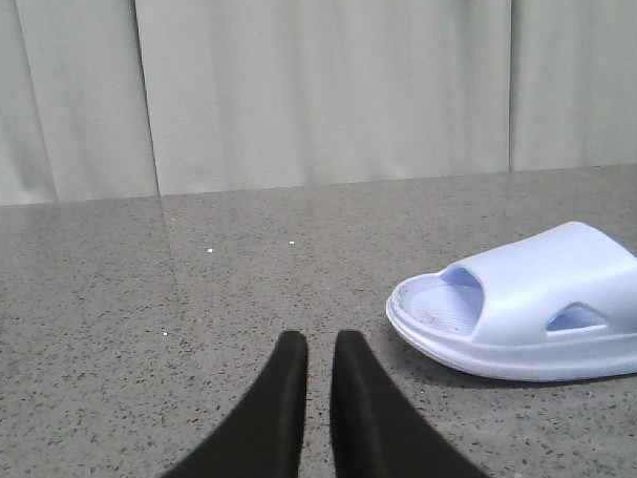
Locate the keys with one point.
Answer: not in frame
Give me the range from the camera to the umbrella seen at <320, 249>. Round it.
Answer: no umbrella visible
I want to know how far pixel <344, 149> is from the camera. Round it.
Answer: 64 cm
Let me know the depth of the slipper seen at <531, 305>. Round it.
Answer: 26 cm
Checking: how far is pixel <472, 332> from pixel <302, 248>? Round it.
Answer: 21 cm
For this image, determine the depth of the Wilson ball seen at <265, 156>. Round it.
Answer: no Wilson ball visible
